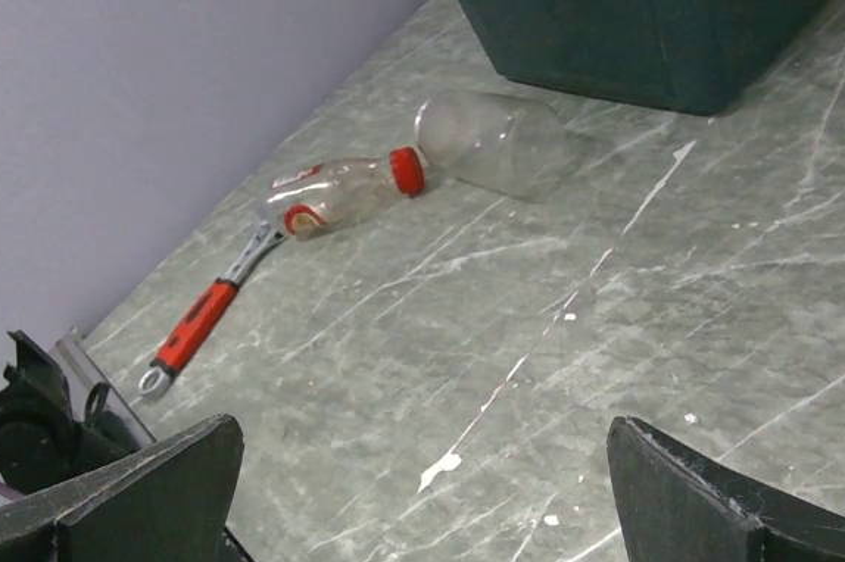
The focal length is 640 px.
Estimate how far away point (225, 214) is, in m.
0.742
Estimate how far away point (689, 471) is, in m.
0.103
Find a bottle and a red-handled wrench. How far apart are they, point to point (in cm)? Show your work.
Bottle: at (326, 197), depth ~ 58.7 cm
Red-handled wrench: at (205, 312), depth ~ 60.6 cm
Difference across the image ~ 15.8 cm
Depth difference = 60.6 - 58.7 = 1.9 cm
Straight-line distance = sqrt(difference across the image**2 + depth difference**2) = sqrt(15.8**2 + 1.9**2) = 15.9 cm
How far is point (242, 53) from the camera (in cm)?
74.0
